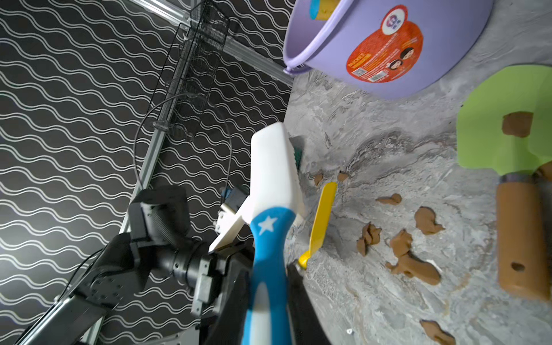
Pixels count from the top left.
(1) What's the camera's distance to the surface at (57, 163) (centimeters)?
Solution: 52.7 cm
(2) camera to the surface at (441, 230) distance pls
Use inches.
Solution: 8.2 in
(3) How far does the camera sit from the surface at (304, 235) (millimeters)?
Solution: 423 mm
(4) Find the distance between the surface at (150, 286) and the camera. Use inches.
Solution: 23.7 in
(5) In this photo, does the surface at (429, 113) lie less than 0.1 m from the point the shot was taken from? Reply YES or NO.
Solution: NO
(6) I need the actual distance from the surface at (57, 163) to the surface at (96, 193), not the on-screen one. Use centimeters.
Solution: 11.8 cm
